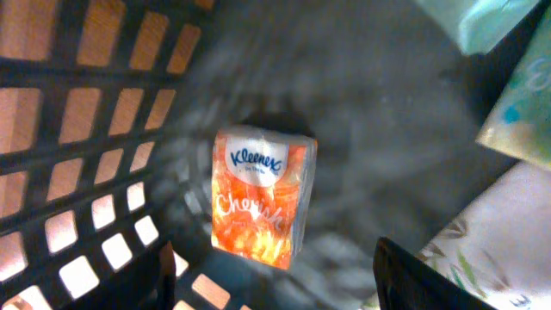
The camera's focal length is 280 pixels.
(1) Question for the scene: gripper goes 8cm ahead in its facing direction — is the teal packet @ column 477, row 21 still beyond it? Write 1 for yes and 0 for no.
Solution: 0
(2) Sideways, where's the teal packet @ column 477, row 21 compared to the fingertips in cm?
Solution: right by 7.4cm
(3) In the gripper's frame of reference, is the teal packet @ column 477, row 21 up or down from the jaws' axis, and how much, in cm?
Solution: up by 7.1cm
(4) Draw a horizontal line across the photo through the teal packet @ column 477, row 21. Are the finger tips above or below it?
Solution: below
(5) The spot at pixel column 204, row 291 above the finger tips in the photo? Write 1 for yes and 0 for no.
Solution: 0
